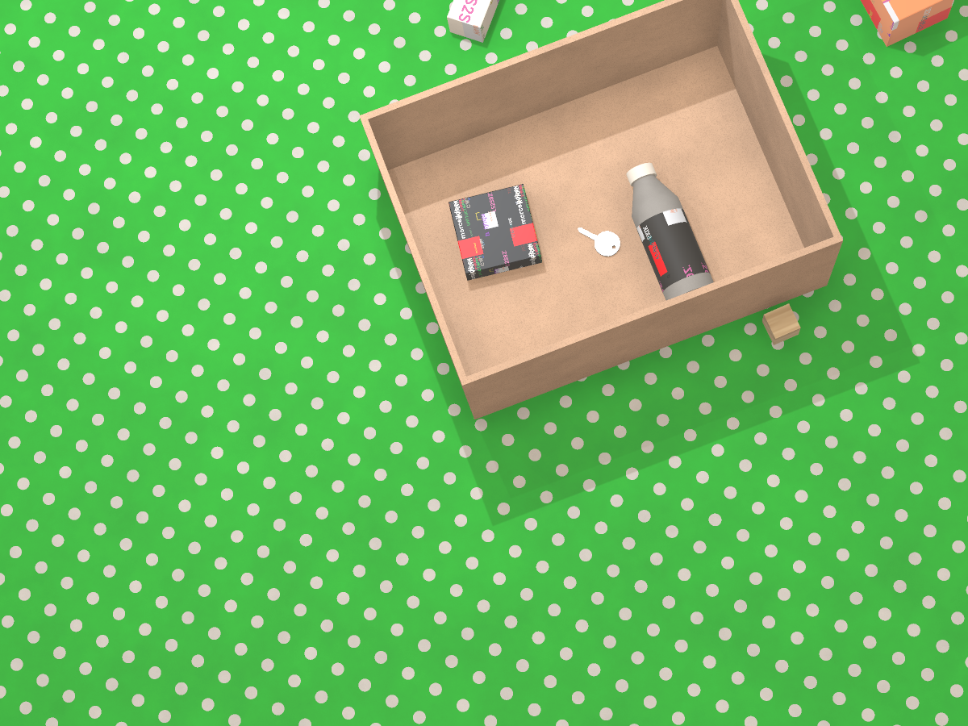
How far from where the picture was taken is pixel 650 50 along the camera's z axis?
2.21 m

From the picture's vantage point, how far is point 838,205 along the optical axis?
2.23 m

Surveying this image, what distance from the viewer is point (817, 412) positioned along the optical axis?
2.18 meters

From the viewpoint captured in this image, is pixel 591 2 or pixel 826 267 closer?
pixel 826 267

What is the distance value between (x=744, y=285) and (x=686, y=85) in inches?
11.78

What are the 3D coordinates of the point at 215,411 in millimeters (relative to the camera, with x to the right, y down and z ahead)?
(-286, 52, 2223)

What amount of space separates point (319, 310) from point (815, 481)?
557 mm

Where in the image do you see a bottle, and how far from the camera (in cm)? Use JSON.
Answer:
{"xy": [666, 235], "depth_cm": 217.5}

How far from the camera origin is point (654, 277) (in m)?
2.22

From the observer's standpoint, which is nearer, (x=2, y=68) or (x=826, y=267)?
(x=826, y=267)

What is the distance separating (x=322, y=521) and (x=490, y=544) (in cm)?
17.9

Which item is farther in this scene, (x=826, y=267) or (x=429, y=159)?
(x=429, y=159)

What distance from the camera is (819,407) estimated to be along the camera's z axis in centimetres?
218.0

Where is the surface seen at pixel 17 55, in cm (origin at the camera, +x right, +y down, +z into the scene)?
(-52.2, -34.4, 233.0)

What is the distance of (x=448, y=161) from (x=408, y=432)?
302 mm

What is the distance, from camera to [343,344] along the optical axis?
2.23m

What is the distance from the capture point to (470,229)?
2.22 meters

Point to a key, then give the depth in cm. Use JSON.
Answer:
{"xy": [603, 242], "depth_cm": 223.0}

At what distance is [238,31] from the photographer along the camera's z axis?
2319 millimetres
